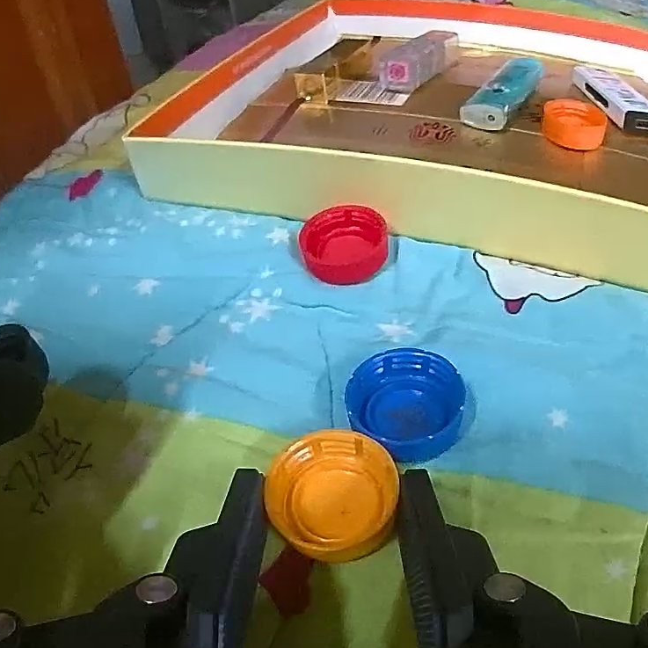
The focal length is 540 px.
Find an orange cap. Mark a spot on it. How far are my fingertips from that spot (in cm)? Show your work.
Where the fingertips would meet: at (340, 494), depth: about 12.9 cm
Orange cap: at (333, 486), depth: about 12.2 cm
Ahead = object depth - fingertip depth = 12.2 - 12.9 = -0.7 cm
Right of the fingertips: about -0.2 cm
Down from the fingertips: about -0.4 cm
Distance = sqrt(ahead^2 + right^2 + down^2) = sqrt((-0.7)^2 + (-0.2)^2 + (-0.4)^2) = 0.8 cm
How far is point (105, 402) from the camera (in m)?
0.16
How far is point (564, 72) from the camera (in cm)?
28.4
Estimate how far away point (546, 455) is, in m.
0.13
